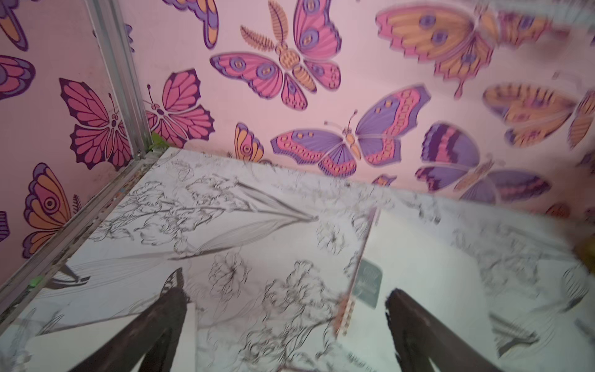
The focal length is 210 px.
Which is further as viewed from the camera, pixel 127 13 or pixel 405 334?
pixel 127 13

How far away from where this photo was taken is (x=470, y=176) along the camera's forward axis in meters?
0.513

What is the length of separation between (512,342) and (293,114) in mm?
470

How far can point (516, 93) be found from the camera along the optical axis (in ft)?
1.323

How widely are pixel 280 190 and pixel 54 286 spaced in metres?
0.320

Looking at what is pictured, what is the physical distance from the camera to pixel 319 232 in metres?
0.352

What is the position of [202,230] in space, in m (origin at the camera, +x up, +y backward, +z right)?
(-0.068, -0.319, -0.130)

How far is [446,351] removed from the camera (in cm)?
6.2

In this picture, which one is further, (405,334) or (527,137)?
(527,137)

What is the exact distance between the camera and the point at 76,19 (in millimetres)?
315

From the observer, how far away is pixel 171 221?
1.057 feet

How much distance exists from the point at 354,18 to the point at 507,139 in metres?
0.423

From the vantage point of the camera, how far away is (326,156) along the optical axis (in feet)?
1.623

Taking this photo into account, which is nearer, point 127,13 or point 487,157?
point 127,13

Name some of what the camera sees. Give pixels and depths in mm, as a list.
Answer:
- blurred sheet [48, 354]: 193 mm

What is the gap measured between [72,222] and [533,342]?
2.236 ft

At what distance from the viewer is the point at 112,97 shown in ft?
1.295

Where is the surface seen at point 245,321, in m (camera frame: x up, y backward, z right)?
(-0.151, -0.242, -0.049)
